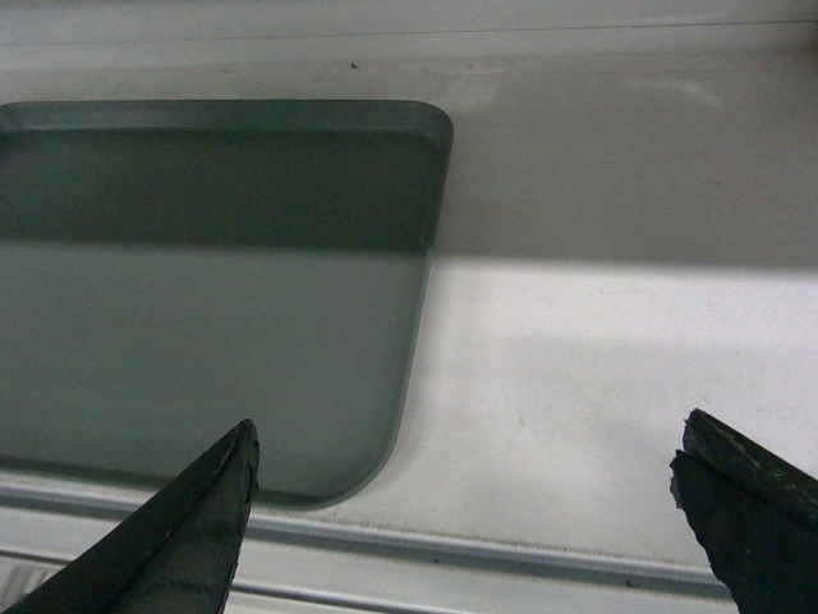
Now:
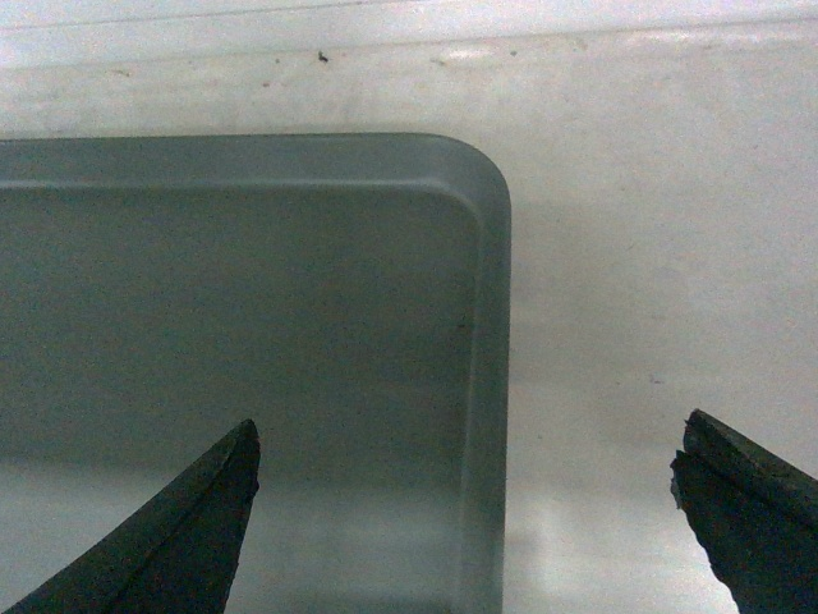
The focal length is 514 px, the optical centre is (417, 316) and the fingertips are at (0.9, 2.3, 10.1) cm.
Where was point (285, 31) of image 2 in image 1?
[330, 49]
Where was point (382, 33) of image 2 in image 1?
[392, 53]
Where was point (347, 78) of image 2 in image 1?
[367, 78]
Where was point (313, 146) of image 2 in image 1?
[346, 106]
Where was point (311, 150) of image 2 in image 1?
[345, 108]
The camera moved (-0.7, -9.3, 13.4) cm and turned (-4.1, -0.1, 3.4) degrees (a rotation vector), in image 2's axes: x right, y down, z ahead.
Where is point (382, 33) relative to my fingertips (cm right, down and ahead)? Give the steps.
In image 1: (392, 53)
Lens distortion: small, but the parallax is too slight for a reliable depth
Estimated depth ≈ 21.4 cm
Right of the camera = (x - centre x) × depth / focal length = (382 - 417) × 21.4 / 514 = -1.5 cm
Down from the camera = (y - centre y) × depth / focal length = (33 - 316) × 21.4 / 514 = -11.8 cm
Offset = (right, down, depth) - fingertips = (-1.5, -11.8, 21.4) - (0.9, 2.3, 10.1) = (-2.4, -14.1, 11.3) cm
Between the fingers? no
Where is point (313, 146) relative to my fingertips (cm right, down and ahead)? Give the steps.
In image 1: (346, 106)
Lens distortion: small
With the camera's turn undone = (346, 106) rotated by (4.1, 0.1, -3.4) degrees = (331, 67)
Shift in y = 67 - 146 = -79 px
Pixels from centre = 67 - 316 = -249 px
Depth = (focal length × move down - pixels from centre × move ahead) / shift = (514 × (-9.3) - (-249) × 13.4) / (-79) = (-4780.2 - (-3336.6)) / (-79) = -1443.6 / (-79) = 18.3 cm
Right of the camera = (x - centre x) × depth / focal length = (313 - 417) × 18.3 / 514 = -3.7 cm
Down from the camera = (y - centre y) × depth / focal length = (146 - 316) × 18.3 / 514 = -6.1 cm
Offset = (right, down, depth) - fingertips = (-3.7, -6.1, 18.3) - (0.9, 2.3, 10.1) = (-4.6, -8.4, 8.2) cm
Between the fingers? no
